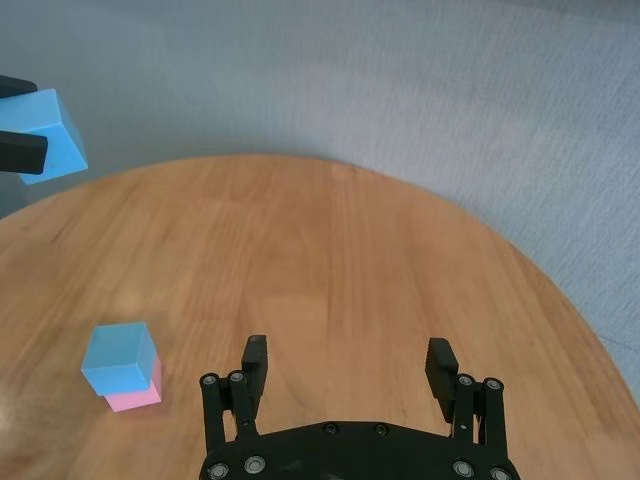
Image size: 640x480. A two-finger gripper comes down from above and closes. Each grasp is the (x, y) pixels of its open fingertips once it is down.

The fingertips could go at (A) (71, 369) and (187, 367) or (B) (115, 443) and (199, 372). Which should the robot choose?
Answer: A

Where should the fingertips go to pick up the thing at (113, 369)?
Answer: [[83, 406], [166, 343]]

